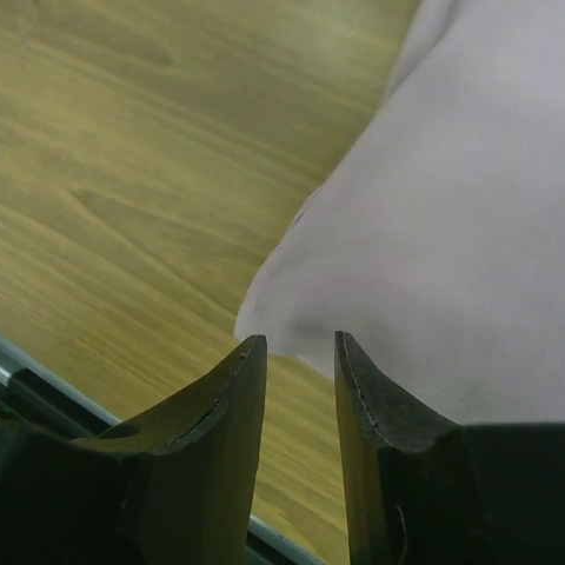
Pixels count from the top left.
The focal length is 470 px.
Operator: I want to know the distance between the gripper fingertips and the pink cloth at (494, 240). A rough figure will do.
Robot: Something like 0.08 metres.
